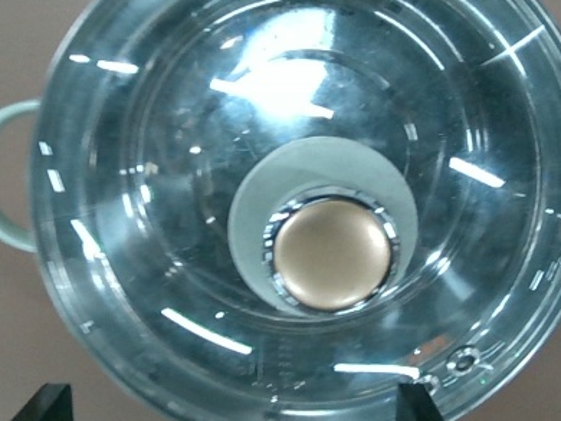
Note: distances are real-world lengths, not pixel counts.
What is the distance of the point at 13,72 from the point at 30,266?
132 millimetres

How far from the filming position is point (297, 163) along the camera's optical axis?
0.20 meters

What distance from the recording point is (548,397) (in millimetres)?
415

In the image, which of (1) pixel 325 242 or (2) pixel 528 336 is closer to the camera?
(1) pixel 325 242

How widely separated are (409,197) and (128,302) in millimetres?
142

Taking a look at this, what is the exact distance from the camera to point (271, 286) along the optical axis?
19.3cm

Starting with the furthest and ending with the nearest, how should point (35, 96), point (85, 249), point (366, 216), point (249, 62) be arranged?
point (35, 96) → point (249, 62) → point (85, 249) → point (366, 216)

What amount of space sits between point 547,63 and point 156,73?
0.17m

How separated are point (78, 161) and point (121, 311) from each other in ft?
0.24

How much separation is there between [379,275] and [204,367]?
0.13 m

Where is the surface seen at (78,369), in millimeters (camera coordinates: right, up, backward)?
(-146, -115, -404)

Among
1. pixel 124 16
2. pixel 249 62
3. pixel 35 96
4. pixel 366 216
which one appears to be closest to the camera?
pixel 366 216

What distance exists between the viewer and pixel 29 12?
1.119ft

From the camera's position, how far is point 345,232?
0.18m

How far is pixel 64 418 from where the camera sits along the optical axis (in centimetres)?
14.7

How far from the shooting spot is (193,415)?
265 millimetres

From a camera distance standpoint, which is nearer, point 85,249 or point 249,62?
point 85,249

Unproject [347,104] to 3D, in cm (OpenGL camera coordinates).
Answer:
(3.5, 5.6, -29.4)

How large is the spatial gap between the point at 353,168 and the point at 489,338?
125 millimetres

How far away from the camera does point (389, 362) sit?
0.940 feet

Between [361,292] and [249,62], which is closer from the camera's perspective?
[361,292]

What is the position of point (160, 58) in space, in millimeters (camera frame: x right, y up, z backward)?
(-54, 68, -245)

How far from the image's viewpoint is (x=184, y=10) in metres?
0.23
